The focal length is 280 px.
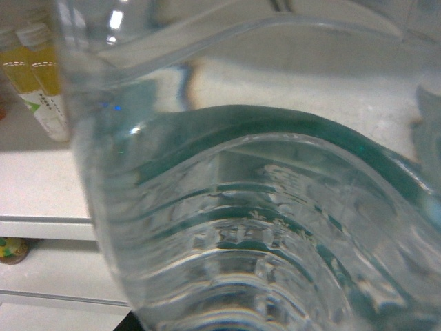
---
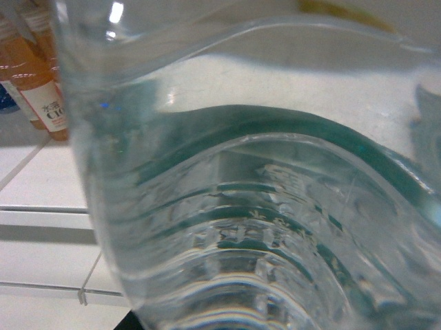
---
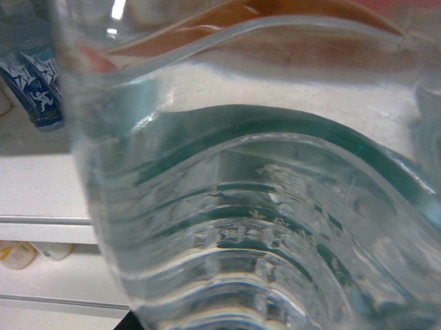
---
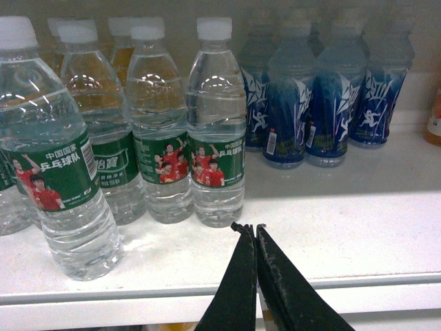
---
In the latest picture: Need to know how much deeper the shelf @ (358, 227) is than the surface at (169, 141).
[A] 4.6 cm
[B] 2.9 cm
A
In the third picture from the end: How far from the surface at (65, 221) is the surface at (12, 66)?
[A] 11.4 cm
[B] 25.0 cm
B
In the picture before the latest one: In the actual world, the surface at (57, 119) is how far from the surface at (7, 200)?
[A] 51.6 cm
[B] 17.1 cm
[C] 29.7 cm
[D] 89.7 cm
B
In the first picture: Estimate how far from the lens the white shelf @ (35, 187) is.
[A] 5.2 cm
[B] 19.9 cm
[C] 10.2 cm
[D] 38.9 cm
D
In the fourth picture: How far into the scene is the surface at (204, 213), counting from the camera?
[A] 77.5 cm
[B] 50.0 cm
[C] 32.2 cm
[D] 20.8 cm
C
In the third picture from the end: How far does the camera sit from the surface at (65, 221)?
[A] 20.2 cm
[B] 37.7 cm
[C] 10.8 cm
B
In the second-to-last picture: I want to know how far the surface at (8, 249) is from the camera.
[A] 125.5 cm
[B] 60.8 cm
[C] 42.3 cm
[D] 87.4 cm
B
